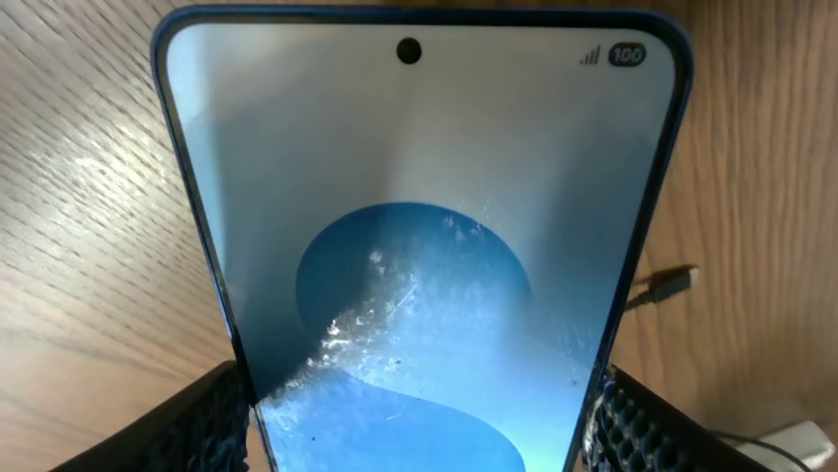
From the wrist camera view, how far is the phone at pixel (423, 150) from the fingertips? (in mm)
57
